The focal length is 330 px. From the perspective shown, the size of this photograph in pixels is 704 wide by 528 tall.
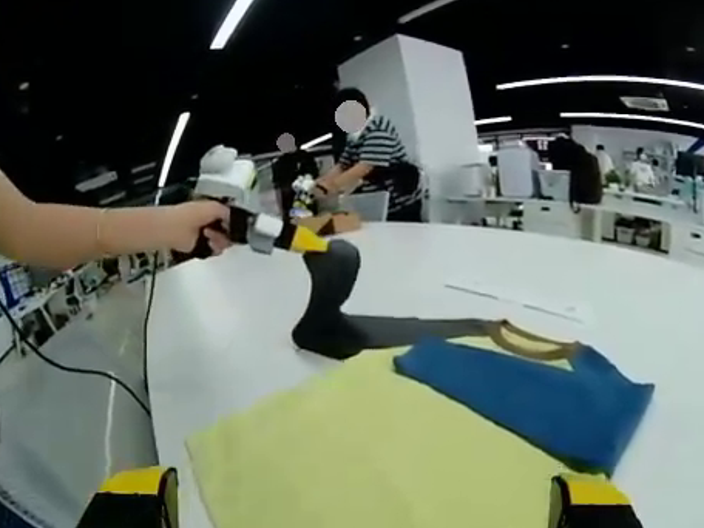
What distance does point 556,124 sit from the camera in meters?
4.576

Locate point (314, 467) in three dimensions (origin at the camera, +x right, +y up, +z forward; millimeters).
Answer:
(-34, -175, 243)

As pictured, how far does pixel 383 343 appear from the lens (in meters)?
0.440

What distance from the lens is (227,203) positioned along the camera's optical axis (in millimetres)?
370

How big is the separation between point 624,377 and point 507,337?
0.176m

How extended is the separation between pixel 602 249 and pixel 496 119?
541.1 cm

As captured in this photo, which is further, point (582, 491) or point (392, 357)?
point (392, 357)

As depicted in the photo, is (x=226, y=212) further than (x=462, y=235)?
No

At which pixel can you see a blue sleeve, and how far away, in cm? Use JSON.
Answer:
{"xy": [531, 394], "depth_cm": 27.8}

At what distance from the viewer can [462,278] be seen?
2.169 feet

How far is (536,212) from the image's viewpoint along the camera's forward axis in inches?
84.31

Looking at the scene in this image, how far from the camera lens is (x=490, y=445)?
0.735ft

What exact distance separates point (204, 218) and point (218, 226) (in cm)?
2.4

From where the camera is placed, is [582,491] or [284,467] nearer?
[582,491]

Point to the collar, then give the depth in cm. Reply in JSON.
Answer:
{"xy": [521, 337], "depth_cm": 39.9}

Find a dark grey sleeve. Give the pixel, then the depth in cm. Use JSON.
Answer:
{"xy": [332, 294], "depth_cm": 43.9}

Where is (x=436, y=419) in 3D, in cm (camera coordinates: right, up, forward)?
(7.9, -14.2, 27.1)

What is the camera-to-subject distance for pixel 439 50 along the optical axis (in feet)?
9.762

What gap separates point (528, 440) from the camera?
8.72 inches

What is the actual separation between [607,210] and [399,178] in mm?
1508
